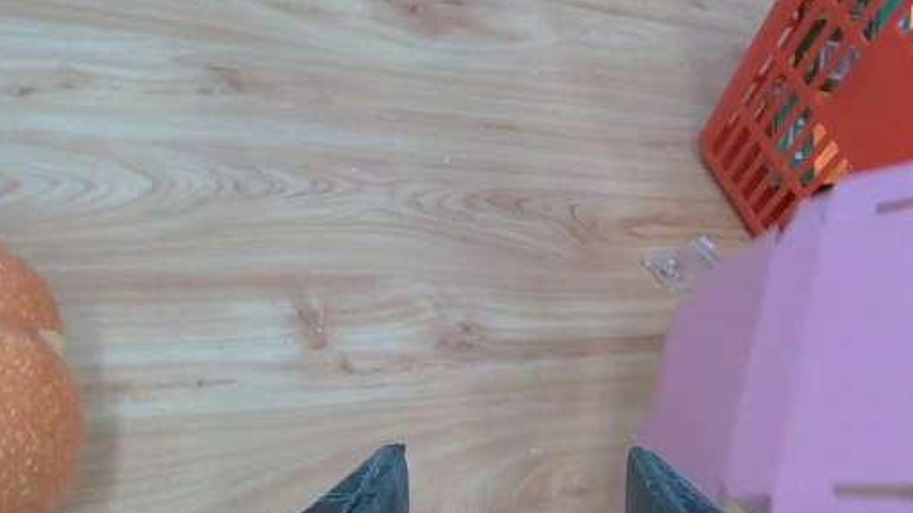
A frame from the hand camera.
forward distance from the gripper tips along the approach axis to the red basket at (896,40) (millimeters): 341
lateral gap from the gripper to the red basket (millimeters; positive means right): 212
